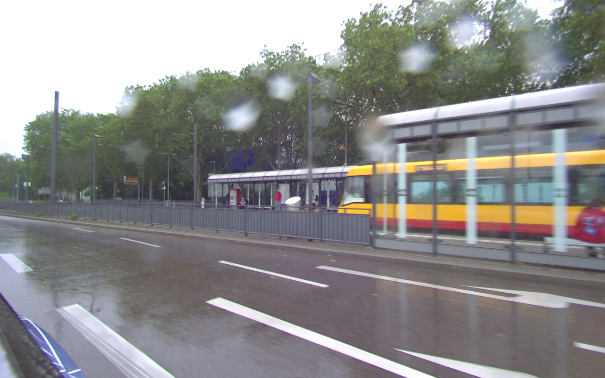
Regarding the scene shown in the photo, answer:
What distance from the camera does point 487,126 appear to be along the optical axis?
6092 millimetres

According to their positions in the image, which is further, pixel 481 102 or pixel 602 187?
pixel 602 187

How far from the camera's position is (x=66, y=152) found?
216ft

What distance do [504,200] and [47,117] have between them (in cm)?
9566

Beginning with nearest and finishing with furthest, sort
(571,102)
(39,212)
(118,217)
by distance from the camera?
(571,102) < (118,217) < (39,212)

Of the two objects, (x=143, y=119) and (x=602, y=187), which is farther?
(x=143, y=119)

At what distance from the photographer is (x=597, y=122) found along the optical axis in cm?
641

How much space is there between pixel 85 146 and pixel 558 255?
2755 inches

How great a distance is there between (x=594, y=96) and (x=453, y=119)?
83.0 inches

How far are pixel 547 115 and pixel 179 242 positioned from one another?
1147 cm

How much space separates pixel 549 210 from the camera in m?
10.6

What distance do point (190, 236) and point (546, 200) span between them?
12.2m

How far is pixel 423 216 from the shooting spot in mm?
13065

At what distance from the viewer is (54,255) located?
7846mm

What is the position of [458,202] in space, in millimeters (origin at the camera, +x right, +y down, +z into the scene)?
(6310, 544, 12386)

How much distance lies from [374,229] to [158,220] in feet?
30.7

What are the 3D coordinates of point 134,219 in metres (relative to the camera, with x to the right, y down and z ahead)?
(-7.35, 1.37, 14.14)

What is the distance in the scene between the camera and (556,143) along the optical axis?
17.8ft

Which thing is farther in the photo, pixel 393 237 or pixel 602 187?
pixel 602 187

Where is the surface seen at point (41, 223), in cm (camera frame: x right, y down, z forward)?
(-1589, 215, 1949)

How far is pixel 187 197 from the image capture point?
216 ft

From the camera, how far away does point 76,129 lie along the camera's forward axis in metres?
64.1

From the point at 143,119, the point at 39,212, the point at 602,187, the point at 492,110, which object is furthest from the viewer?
the point at 143,119
